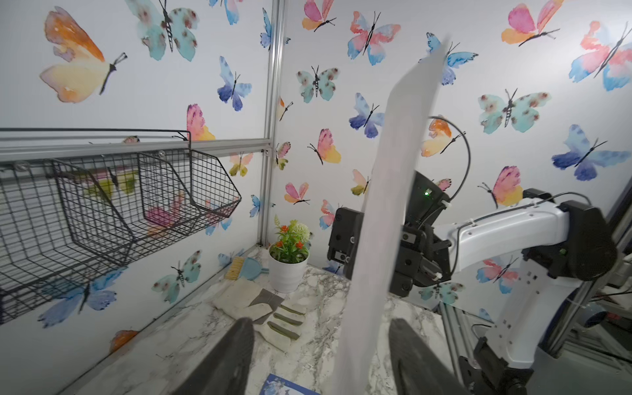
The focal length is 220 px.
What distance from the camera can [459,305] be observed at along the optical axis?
2.587 ft

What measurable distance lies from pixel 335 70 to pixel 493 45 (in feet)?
1.398

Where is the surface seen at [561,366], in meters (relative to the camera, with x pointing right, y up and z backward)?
(0.695, -0.443, -0.629)

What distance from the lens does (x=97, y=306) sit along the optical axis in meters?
0.435

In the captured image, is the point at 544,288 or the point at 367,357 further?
the point at 544,288

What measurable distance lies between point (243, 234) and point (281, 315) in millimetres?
356

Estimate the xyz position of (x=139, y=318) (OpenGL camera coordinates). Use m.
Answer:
(-0.428, -0.260, -0.525)

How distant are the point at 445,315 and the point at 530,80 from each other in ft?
2.251

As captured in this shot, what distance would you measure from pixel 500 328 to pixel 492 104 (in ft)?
1.732

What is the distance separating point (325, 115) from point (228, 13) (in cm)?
36.4

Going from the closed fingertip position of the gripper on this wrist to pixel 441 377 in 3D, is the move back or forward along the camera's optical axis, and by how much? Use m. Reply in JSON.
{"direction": "back", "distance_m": 0.033}

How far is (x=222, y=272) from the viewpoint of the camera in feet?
2.443

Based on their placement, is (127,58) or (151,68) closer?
(127,58)

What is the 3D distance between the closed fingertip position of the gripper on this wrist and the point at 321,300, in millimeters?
659

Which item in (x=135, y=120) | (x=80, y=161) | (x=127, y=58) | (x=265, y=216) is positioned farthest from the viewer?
(x=265, y=216)

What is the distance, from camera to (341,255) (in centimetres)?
24.7

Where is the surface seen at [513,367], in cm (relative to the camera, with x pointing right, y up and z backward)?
(36.4, -29.1, -41.2)

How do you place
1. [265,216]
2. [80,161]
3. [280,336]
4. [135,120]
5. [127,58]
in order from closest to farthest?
[80,161] → [127,58] → [135,120] → [280,336] → [265,216]

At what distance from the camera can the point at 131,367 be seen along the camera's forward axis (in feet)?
1.458

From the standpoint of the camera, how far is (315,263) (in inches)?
36.87

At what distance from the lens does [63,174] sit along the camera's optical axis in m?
0.325

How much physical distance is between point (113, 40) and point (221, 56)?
24.3cm

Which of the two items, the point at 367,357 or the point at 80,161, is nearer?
the point at 367,357

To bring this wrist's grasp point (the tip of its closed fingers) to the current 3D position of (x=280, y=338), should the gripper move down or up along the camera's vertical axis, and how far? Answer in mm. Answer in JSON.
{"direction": "down", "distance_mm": 272}

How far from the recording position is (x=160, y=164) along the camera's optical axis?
18.07 inches

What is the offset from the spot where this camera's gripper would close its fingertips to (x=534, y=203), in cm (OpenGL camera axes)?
(34.1, 4.7, -25.4)

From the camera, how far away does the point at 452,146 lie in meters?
0.666
